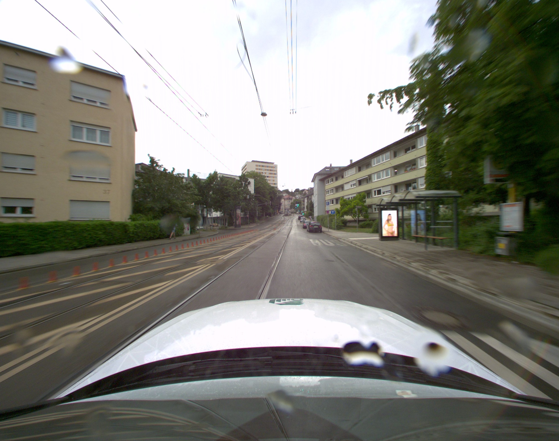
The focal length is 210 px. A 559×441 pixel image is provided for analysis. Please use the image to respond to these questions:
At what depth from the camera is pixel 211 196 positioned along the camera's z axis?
38.7 m

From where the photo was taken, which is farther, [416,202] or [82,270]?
[416,202]

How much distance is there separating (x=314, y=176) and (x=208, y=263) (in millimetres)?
57474

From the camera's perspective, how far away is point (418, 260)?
7160mm

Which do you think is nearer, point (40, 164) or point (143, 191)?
point (40, 164)

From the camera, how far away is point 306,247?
1122 centimetres

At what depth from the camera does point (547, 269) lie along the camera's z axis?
17.4ft

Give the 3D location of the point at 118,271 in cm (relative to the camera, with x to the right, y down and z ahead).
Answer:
(-528, 166, 671)

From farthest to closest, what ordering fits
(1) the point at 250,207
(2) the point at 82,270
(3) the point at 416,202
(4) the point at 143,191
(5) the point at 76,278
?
(1) the point at 250,207, (4) the point at 143,191, (3) the point at 416,202, (2) the point at 82,270, (5) the point at 76,278

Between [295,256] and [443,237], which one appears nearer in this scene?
[295,256]

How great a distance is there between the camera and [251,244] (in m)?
13.6

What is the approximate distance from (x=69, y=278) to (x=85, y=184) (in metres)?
12.6

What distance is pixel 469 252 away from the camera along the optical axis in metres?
8.05

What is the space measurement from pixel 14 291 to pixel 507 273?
39.1ft

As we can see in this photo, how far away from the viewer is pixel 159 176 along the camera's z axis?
24.5 metres

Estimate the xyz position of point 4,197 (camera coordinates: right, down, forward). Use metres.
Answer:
(-17.23, -1.34, 12.92)

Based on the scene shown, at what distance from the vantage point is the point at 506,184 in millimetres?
8094

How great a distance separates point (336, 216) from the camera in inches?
1386

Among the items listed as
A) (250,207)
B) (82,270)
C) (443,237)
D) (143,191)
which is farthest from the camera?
(250,207)

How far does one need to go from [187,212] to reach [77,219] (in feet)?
33.1

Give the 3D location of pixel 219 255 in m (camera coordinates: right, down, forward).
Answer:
(-2.87, 1.60, 9.31)

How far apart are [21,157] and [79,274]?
13.7 metres

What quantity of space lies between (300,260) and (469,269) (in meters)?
4.86
